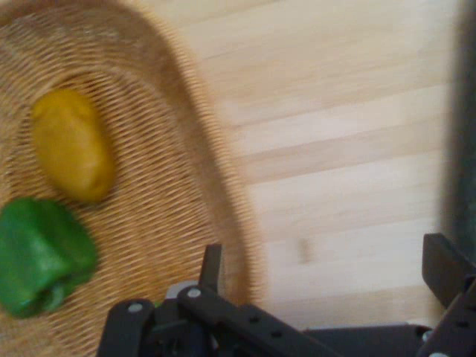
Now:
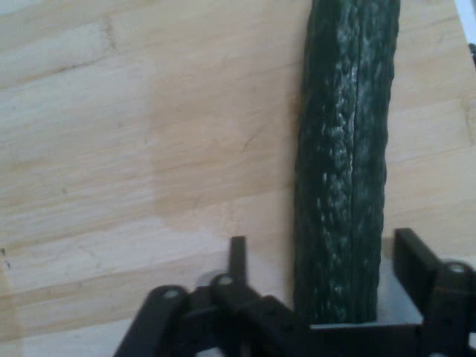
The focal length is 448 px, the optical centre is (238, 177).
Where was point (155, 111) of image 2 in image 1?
[349, 30]
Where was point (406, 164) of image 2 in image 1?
out of view
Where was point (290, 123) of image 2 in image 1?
[449, 40]
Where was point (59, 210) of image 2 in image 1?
[278, 99]
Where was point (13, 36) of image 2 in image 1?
out of view
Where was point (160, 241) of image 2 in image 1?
[352, 119]
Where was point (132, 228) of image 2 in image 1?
[332, 111]
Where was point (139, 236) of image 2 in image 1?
[337, 116]
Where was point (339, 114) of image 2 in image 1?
out of view
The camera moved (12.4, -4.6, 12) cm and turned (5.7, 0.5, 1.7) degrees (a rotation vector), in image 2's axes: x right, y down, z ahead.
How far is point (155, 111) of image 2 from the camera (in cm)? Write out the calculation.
Same point in image 1: (349, 30)
Lens distortion: small
With the camera's turn undone = (349, 30) rotated by (-5.7, -0.5, -1.7) degrees = (338, 75)
Shift in x = 338 - 155 = 183 px
Pixels from centre = 338 - 238 = 100 px
Depth = (focal length * move right - pixels from centre * move ahead) / shift = (448 * 12.4 - 100 * 12) / 183 = (5555.2 - 1200) / 183 = 4355.2 / 183 = 23.8 cm
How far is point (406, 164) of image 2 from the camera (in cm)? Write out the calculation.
Same point in image 1: out of view, so can't triangulate
Depth by eye ≈ 21.3 cm
